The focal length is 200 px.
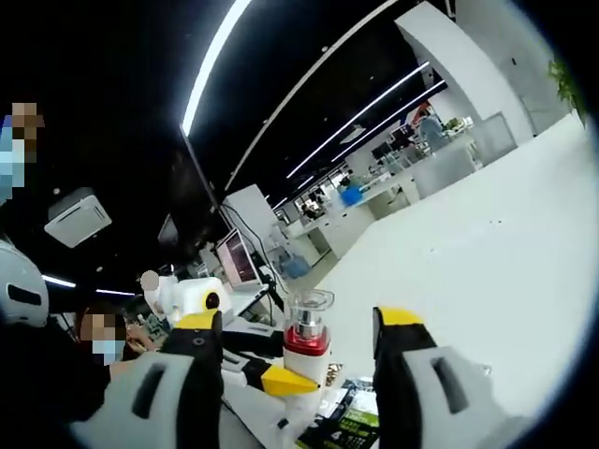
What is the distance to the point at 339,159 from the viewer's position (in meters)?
5.52

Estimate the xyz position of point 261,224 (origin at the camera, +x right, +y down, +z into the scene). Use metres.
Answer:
(-0.894, -0.006, 4.869)

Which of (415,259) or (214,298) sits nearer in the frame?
(214,298)

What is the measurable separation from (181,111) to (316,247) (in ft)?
11.62

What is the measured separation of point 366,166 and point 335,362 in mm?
5641

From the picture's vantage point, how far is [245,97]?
7.293 feet

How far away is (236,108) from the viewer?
233.8cm

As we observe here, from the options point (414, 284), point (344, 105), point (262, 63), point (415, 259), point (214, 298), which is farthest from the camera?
point (344, 105)

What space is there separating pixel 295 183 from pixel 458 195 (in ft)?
16.89

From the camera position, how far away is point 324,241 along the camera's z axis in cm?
415.5

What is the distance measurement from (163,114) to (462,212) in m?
2.53

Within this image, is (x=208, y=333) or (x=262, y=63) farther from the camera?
(x=262, y=63)

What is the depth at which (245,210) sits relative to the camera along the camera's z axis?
483.6 centimetres

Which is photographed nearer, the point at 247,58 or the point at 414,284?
the point at 414,284

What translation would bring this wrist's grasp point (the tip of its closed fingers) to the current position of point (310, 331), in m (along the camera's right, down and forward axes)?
(-0.001, 0.029, 0.011)

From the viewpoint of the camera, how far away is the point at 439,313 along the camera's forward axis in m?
0.26

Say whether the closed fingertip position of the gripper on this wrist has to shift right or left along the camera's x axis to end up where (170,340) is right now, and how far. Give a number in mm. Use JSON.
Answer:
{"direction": "left", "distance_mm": 70}

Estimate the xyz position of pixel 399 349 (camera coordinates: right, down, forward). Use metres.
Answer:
(0.042, 0.052, 0.062)

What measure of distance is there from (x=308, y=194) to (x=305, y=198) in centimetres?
14.9

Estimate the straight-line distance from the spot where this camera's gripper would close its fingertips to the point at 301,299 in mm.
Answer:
23

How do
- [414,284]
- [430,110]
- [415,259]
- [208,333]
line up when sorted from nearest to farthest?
[208,333] → [414,284] → [415,259] → [430,110]

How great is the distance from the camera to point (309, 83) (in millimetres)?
2577

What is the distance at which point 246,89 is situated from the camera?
2.08m

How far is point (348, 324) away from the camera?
417mm

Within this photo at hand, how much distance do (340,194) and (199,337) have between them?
312.6 centimetres

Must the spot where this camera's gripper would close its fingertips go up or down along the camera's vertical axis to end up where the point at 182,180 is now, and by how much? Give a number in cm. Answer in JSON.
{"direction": "up", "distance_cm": 22.2}

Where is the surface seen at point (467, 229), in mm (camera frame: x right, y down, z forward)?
(471, 15, 395)
